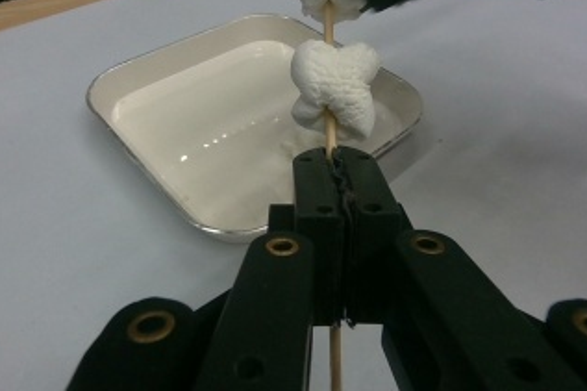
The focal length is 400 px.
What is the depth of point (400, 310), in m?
0.072
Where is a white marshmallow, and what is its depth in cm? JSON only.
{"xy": [332, 71], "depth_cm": 12.3}
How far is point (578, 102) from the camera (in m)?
0.262
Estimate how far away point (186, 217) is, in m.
0.173
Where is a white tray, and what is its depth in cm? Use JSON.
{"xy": [193, 102], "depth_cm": 24.8}
